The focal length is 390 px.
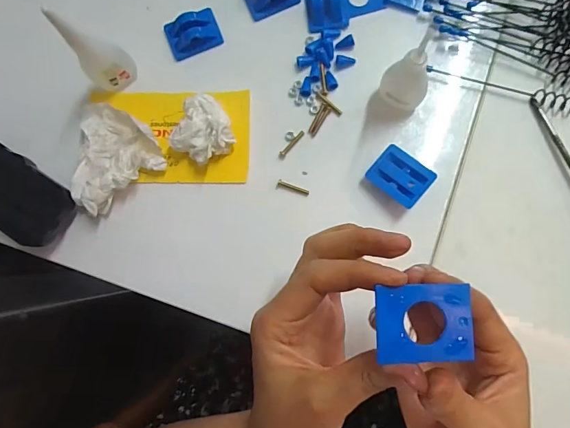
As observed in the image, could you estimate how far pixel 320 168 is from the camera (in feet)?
1.036

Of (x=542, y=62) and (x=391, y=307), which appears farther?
(x=542, y=62)

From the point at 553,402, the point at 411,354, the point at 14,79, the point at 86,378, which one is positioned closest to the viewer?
the point at 411,354

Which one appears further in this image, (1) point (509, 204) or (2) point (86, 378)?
(2) point (86, 378)

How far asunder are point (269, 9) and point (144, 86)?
4.90 inches

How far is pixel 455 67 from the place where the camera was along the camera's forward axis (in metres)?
0.310

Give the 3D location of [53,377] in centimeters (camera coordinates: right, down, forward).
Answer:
(-28.8, 20.4, 50.8)

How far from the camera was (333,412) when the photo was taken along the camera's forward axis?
6.97 inches

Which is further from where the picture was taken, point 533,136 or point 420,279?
point 533,136

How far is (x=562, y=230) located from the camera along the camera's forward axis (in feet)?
0.956

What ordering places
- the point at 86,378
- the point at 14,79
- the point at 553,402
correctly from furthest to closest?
the point at 86,378, the point at 14,79, the point at 553,402

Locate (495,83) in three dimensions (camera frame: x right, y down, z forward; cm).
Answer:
(17.2, -10.6, 30.6)

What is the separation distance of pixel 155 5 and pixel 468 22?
10.42 inches

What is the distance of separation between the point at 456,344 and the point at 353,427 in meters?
0.304

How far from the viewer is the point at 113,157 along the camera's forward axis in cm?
30.9

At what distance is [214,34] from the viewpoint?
0.330m

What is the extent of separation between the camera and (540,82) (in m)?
0.302

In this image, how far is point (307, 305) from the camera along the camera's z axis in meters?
0.187

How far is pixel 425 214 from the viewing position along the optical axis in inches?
11.94

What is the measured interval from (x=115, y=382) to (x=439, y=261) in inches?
20.26

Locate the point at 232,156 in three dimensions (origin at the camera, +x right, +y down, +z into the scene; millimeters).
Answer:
(-42, -47, 319)

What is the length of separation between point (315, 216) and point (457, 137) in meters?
0.131

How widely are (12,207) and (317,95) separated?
265 millimetres
